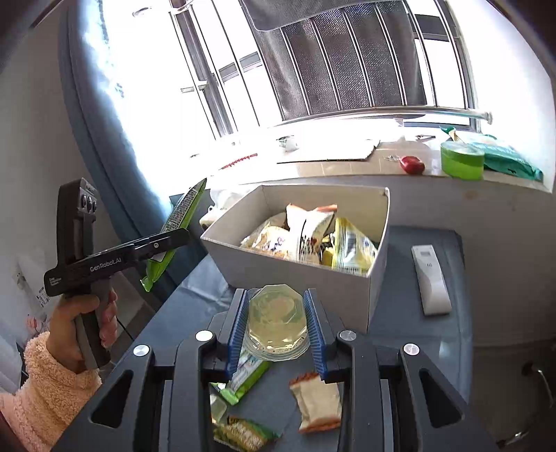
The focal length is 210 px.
- How much distance separates the camera from the point at column 415, row 263? Use a full sentence.
- Relative to the camera, the point at column 415, row 263 sits at a depth of 30.7 centimetres.
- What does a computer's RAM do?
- It temporarily stores the data and programs the computer is currently using.
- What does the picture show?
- A black two-fingered gripper holds a clear round object over a table with snack packs and an open box, while a hand holds another gripper gripping a green packet at the left.
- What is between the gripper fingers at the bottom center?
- A clear, round, greenish object
- Let me know the depth of the green wrapper located at column 243, row 378. Use a full sentence.
- The distance between the lens and the green wrapper located at column 243, row 378 is 23.5 centimetres.
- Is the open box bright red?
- No, it's grey.
